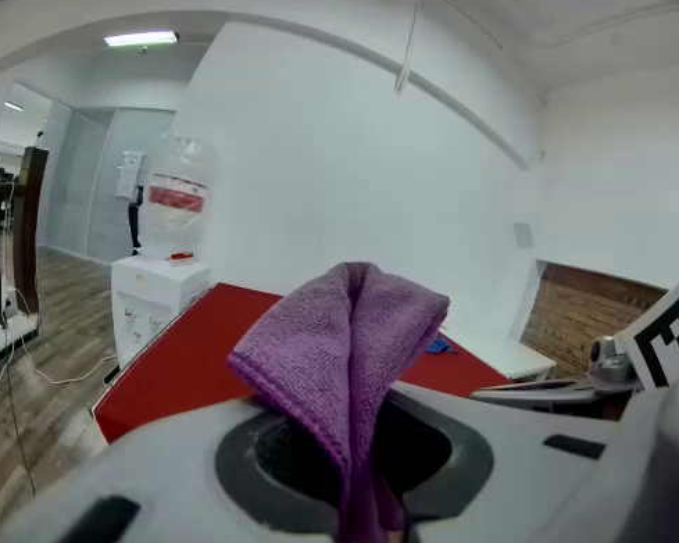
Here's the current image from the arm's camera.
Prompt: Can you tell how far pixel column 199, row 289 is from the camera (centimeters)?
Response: 79.0

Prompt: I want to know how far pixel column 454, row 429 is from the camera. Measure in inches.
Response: 2.1

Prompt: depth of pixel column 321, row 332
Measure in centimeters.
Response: 8.7

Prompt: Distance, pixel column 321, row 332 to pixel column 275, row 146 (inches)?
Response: 41.1

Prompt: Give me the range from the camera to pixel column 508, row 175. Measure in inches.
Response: 48.5

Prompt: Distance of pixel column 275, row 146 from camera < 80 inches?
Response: Yes

